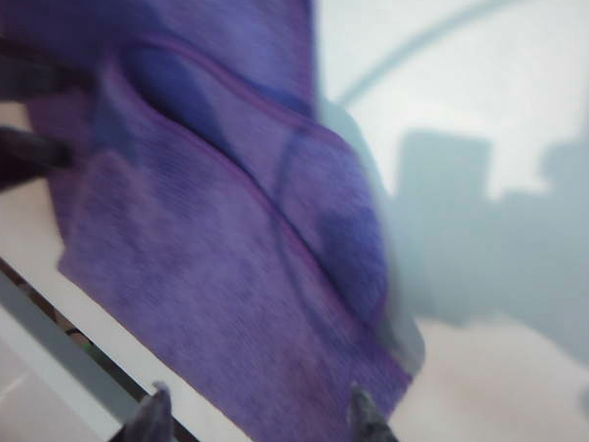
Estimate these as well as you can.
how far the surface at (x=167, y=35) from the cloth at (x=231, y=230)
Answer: About 7.3 cm, straight-line.
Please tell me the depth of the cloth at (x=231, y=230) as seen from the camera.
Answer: 17.1 cm.
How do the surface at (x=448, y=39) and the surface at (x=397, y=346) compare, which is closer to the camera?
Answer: The surface at (x=448, y=39), I think.
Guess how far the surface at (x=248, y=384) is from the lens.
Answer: Close to 18.2 cm.
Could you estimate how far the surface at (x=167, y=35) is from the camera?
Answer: Looks like 15.6 cm.
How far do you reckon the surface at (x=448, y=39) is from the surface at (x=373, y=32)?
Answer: Looks like 2.2 cm.
